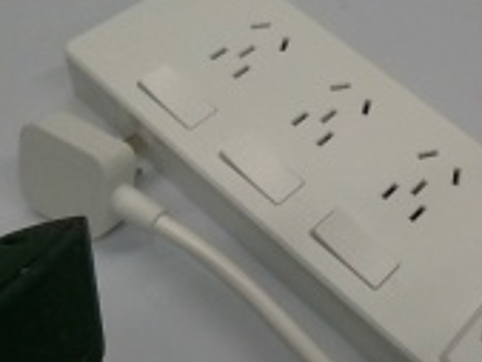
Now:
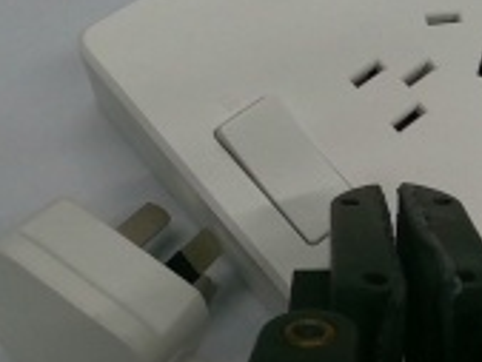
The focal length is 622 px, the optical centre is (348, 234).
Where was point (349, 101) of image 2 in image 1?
[208, 66]
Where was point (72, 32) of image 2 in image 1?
[58, 58]
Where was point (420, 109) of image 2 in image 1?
[248, 68]
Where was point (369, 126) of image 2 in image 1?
[220, 77]
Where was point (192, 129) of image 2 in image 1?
[126, 82]
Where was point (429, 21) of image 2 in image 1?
[252, 27]
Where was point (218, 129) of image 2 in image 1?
[139, 81]
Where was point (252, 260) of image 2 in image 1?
[161, 143]
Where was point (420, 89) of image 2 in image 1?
[248, 59]
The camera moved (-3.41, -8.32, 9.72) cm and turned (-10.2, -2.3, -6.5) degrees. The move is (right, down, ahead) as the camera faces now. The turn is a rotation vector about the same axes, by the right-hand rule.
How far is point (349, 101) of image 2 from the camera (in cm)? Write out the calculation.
Match in image 1: (208, 66)
Lens distortion: small
Corrected for the turn = (208, 66) rotated by (10.2, 2.3, 6.5) degrees = (253, -73)
Shift in y = -73 − 101 = -174 px
Pixels from centre = -73 − 234 = -307 px
Depth = (focal length × move down − pixels from centre × move ahead) / shift = (622 × (-8.32) − (-307) × 9.72) / (-174) = (-5175.04 − (-2984.04)) / (-174) = -2191 / (-174) = 12.6 cm
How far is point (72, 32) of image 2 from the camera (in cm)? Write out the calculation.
Match in image 1: (58, 58)
Lens distortion: small
Corrected for the turn = (58, 58) rotated by (10.2, 2.3, 6.5) degrees = (97, -98)
Shift in y = -98 − 32 = -130 px
Pixels from centre = -98 − 234 = -332 px
Depth = (focal length × move down − pixels from centre × move ahead) / shift = (622 × (-8.32) − (-332) × 9.72) / (-130) = (-5175.04 − (-3227.04)) / (-130) = -1948 / (-130) = 15.0 cm
